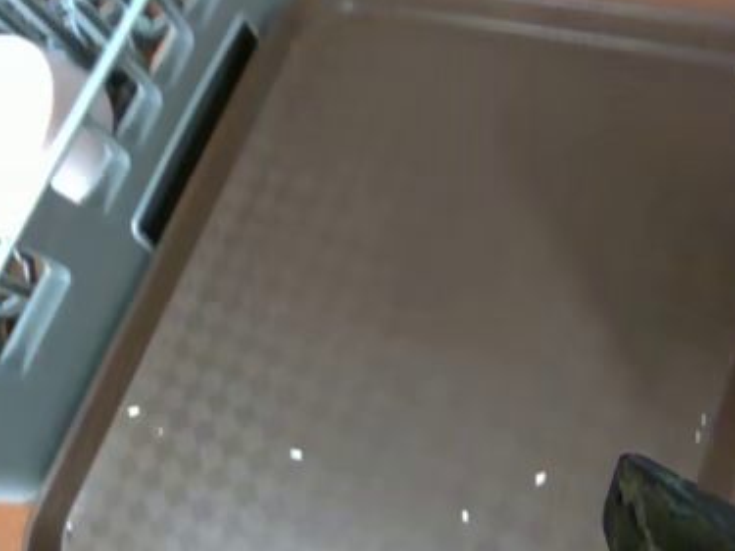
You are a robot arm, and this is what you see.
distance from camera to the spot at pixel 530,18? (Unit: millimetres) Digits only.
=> 362
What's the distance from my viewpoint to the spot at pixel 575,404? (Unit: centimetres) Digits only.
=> 29.7
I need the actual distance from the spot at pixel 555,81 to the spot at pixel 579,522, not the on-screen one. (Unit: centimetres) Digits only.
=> 21.7
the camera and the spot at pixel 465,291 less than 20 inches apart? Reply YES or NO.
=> YES
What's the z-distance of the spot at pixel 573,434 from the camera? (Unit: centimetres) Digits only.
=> 29.4
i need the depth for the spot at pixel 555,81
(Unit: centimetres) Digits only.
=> 34.8
